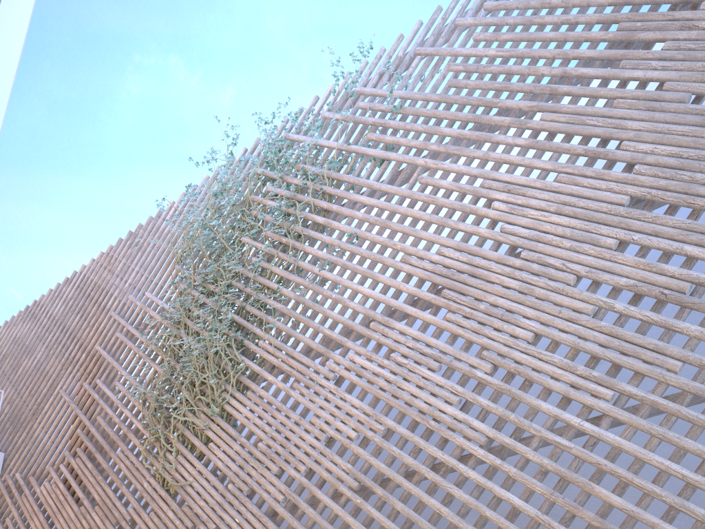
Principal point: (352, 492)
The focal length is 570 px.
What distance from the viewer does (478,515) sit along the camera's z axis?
10.8ft

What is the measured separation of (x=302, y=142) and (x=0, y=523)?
301cm

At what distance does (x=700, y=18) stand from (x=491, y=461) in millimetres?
1722

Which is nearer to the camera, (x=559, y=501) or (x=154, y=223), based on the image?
(x=559, y=501)

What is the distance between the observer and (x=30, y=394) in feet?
13.8

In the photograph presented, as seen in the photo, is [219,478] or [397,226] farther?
[219,478]

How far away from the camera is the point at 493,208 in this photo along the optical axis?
224 cm

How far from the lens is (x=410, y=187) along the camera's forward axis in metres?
2.63

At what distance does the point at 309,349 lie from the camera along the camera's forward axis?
9.00 feet

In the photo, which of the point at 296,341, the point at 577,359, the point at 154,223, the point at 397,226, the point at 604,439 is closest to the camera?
the point at 604,439

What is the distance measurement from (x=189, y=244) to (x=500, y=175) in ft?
6.61

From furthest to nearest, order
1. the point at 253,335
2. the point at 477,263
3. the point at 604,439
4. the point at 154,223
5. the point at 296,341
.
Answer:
the point at 154,223
the point at 253,335
the point at 296,341
the point at 477,263
the point at 604,439

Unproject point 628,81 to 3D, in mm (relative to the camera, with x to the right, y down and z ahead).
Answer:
(1049, -1558, 2149)

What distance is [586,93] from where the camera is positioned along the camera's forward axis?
2152 millimetres

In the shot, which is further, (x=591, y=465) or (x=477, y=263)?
(x=591, y=465)

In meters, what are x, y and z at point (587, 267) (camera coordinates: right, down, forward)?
(0.80, -0.77, 1.94)

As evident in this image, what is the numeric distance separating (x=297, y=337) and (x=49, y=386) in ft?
7.91

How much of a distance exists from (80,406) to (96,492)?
85 cm

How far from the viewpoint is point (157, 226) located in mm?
3883

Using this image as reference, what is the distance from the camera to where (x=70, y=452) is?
3.62 m

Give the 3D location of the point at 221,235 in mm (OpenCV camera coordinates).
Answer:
(-739, -1448, 3192)

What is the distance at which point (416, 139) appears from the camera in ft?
8.87

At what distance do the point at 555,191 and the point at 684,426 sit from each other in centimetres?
131
